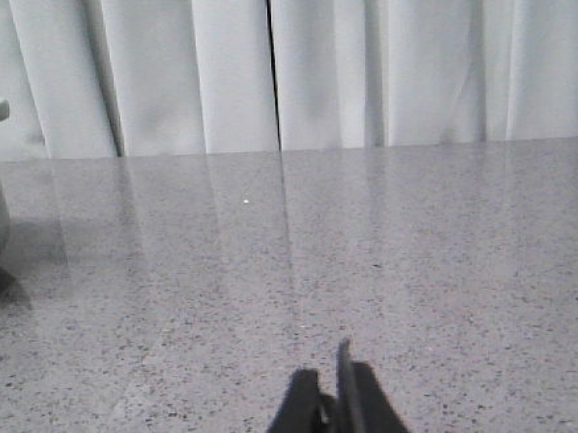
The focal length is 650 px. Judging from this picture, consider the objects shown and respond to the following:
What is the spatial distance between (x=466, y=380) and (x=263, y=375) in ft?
0.320

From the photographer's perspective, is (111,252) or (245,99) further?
(245,99)

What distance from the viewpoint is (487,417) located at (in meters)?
0.274

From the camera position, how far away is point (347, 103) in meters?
0.772

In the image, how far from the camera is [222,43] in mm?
755

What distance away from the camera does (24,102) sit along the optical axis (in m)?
0.808

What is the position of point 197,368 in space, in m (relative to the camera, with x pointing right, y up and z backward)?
(-0.046, -0.077, -0.332)

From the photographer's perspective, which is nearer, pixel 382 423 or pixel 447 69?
pixel 382 423

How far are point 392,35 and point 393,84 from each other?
0.178 ft

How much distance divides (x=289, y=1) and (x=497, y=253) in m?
0.416

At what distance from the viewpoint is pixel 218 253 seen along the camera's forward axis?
0.484 meters

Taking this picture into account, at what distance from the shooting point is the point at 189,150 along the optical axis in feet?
2.672

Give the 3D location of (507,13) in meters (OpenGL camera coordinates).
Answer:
(0.238, 0.220, -0.712)

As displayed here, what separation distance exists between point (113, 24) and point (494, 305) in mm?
567

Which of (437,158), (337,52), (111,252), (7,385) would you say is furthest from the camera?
(337,52)

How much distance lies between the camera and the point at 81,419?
0.984 ft

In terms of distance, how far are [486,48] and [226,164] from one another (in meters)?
0.320

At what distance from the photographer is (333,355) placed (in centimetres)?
33.2

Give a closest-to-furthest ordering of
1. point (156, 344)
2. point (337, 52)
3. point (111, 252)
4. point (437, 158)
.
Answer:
point (156, 344) < point (111, 252) < point (437, 158) < point (337, 52)

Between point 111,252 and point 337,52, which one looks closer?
point 111,252

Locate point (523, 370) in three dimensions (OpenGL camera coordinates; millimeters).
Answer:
(112, -73, -305)

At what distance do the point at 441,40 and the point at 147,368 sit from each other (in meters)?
0.537

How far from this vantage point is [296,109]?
2.551 feet
